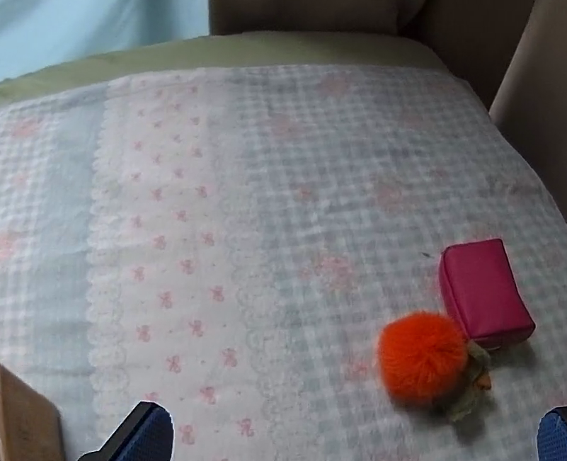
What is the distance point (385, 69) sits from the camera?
62.3cm

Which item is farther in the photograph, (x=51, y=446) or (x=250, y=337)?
(x=250, y=337)

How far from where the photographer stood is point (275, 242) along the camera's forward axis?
16.72 inches

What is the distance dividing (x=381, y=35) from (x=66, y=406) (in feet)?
2.407

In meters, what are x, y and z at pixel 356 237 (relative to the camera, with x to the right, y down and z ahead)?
(0.072, 0.007, 0.429)

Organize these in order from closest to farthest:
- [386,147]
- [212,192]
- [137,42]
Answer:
[212,192]
[386,147]
[137,42]

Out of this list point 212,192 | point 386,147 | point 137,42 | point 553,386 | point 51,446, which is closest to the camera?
point 51,446

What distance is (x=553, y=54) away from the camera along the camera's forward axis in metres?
0.612

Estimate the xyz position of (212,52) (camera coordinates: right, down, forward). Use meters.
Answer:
(-0.119, -0.277, 0.638)

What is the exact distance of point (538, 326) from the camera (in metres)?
0.366

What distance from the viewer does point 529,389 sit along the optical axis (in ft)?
1.070

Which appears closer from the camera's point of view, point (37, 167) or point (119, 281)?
point (119, 281)

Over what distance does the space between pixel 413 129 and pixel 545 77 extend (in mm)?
343

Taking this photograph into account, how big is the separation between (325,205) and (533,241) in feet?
0.782

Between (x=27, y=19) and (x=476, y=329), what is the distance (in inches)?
39.08

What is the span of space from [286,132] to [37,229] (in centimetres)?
31.1

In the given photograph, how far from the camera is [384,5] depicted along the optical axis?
2.205ft

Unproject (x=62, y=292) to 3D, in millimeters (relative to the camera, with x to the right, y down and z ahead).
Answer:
(-218, 53, 384)

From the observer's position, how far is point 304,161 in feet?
1.614

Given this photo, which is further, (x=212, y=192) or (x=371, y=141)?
(x=371, y=141)

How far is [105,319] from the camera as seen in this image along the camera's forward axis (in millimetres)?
369

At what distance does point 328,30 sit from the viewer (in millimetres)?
721

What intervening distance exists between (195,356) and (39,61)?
83.9 cm
